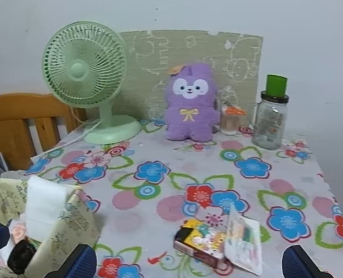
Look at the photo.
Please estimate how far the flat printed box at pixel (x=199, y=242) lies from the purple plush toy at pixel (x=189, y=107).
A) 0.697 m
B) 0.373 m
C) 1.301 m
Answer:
B
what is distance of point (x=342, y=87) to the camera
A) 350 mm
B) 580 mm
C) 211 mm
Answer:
B
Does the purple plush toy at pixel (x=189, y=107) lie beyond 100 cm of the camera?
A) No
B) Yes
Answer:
A
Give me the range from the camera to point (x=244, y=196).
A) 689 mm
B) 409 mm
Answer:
B
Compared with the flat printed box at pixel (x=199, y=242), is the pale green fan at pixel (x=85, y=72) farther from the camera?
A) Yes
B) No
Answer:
A
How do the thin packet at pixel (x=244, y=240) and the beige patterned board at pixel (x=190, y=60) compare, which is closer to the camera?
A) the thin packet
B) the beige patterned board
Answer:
A
